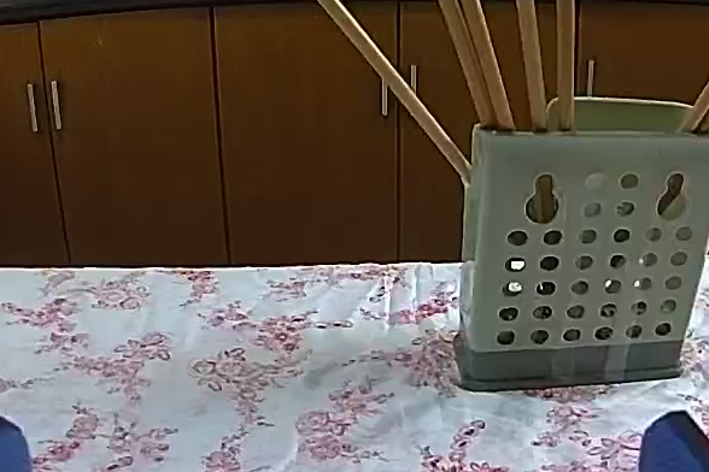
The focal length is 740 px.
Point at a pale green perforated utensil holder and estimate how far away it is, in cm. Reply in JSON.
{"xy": [586, 295], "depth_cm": 36.2}
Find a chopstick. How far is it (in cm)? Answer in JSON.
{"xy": [539, 99], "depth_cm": 31.7}
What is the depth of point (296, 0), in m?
1.44
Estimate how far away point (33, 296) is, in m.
0.48
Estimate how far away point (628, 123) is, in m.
0.38
